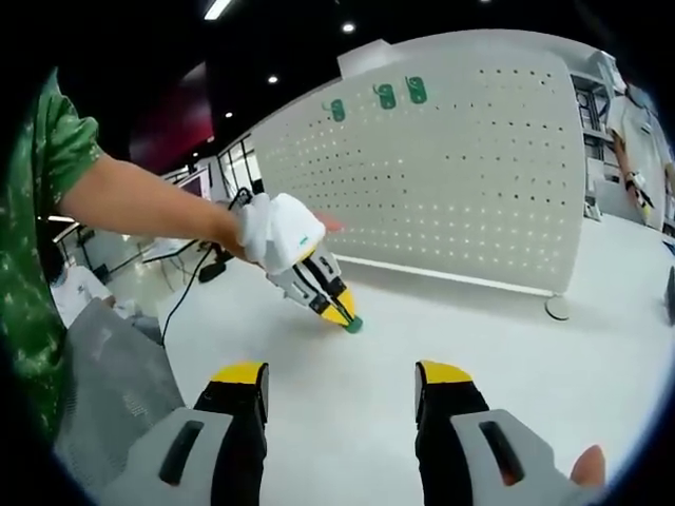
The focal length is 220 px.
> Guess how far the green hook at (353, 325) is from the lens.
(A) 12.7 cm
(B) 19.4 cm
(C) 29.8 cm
C
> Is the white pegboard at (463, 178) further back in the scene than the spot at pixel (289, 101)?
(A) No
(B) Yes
A
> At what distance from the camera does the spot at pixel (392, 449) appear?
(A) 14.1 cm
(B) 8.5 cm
A
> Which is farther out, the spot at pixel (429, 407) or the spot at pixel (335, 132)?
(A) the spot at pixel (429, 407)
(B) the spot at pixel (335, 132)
B
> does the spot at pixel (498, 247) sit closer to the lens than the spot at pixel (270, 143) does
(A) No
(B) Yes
B
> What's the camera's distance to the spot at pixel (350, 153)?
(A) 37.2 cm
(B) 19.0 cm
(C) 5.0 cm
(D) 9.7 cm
A
